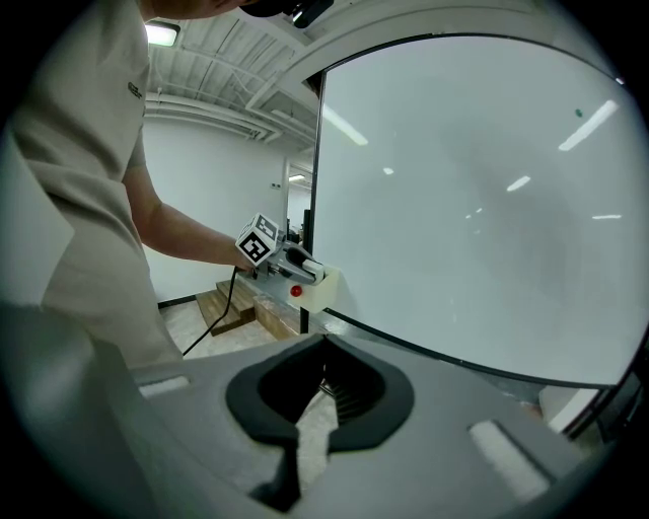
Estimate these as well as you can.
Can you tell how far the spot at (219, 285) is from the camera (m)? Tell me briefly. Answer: Roughly 2.01 meters.
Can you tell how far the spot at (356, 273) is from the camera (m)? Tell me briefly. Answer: Roughly 0.40 meters.
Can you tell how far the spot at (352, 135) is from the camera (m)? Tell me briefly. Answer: Roughly 0.35 meters.
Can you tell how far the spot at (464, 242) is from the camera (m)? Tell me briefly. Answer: Roughly 0.24 meters.
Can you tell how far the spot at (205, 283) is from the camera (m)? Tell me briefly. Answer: Roughly 1.95 meters.
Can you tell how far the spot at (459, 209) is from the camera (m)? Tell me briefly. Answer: Roughly 0.24 meters.
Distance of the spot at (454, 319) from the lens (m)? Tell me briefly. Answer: About 0.26 meters.
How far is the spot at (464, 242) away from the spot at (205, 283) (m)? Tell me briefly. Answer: approx 2.70 meters
